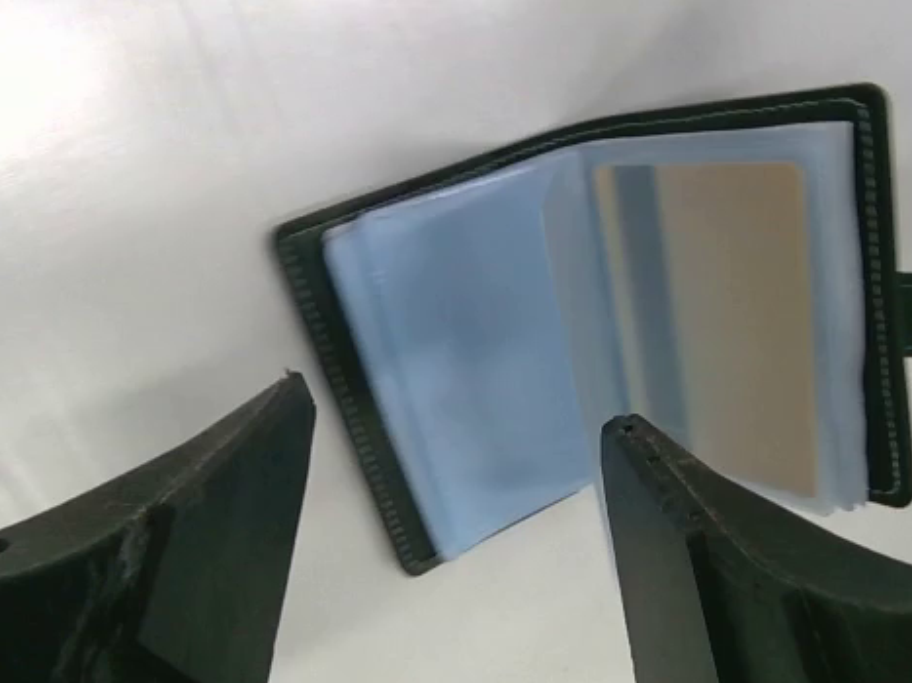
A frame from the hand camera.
Query: How far left or right of the fingertips is the card holder @ (524, 178) (mm)?
Result: right by 16mm
Query: How far forward of the tool tip is the card holder @ (524, 178), along the tool axis (mm)?
Result: 71mm
